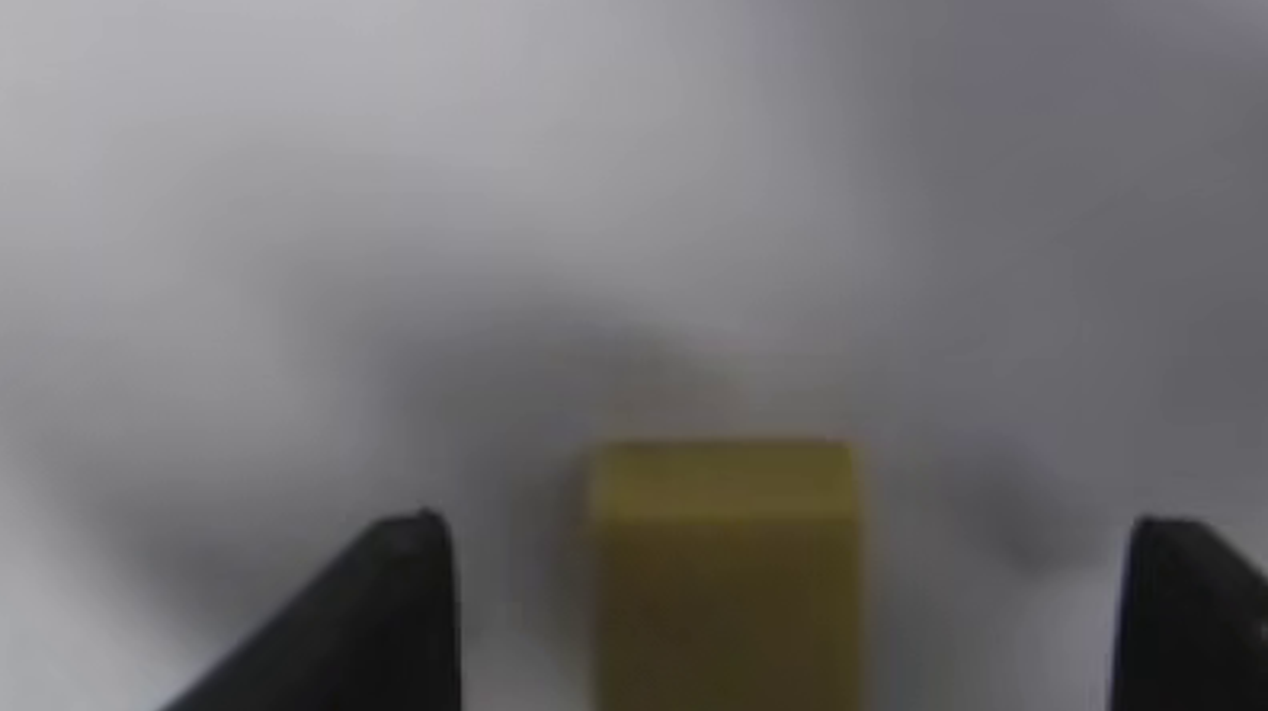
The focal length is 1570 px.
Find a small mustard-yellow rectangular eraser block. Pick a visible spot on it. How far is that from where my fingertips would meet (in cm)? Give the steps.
Where the fingertips would meet: pixel (779, 627), depth: about 12.0 cm
Small mustard-yellow rectangular eraser block: pixel (725, 696), depth: about 12.5 cm
Ahead = object depth - fingertip depth = 12.5 - 12.0 = 0.5 cm
Right of the fingertips: about -0.4 cm
Down from the fingertips: about 0.6 cm
Distance = sqrt(ahead^2 + right^2 + down^2) = sqrt(0.5^2 + (-0.4)^2 + 0.6^2) = 0.9 cm
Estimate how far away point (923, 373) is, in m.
0.130
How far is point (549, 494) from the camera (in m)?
0.132
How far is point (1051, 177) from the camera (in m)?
0.126
